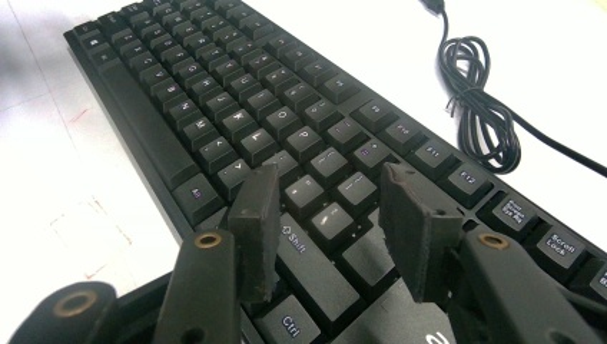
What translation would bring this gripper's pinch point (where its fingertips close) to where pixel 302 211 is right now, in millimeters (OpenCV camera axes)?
(-9, 11, 23)

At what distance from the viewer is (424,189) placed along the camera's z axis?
81 millimetres

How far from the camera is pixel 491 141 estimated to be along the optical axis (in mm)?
170

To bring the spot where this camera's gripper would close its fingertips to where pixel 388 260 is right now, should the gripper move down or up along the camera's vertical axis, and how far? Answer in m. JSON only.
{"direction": "down", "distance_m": 0.028}

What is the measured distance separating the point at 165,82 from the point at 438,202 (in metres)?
0.176

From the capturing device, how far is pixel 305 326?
0.109 m

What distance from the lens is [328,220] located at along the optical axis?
131mm

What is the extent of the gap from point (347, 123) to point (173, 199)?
9.3 centimetres

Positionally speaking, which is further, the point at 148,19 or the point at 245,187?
the point at 148,19

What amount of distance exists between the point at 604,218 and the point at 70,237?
0.859 feet

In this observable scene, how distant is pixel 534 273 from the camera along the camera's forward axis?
58 millimetres

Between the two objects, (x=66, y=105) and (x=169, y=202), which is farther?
(x=66, y=105)

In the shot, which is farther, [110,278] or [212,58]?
[212,58]

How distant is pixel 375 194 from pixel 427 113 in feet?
0.282

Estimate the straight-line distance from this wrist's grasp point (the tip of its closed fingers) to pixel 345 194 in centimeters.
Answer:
2.7

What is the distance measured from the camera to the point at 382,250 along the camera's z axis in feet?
0.402

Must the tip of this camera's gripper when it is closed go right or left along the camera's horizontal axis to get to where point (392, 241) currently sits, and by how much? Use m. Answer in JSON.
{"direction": "right", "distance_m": 0.017}

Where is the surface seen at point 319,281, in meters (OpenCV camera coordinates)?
(0.006, 0.042, 0.117)

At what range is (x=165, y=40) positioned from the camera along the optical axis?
0.215m

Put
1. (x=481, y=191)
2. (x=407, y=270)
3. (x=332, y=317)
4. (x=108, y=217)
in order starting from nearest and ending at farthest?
(x=407, y=270)
(x=332, y=317)
(x=481, y=191)
(x=108, y=217)

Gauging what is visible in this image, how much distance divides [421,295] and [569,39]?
0.882 ft

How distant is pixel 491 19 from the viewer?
254 millimetres

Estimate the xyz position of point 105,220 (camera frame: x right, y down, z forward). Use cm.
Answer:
(-10.2, 2.5, 15.9)

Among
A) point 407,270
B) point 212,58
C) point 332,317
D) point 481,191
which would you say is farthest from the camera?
point 212,58

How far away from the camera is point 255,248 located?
0.074 m

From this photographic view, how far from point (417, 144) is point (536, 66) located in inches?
5.46

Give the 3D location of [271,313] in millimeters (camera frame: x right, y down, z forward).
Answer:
(-11, 51, 112)
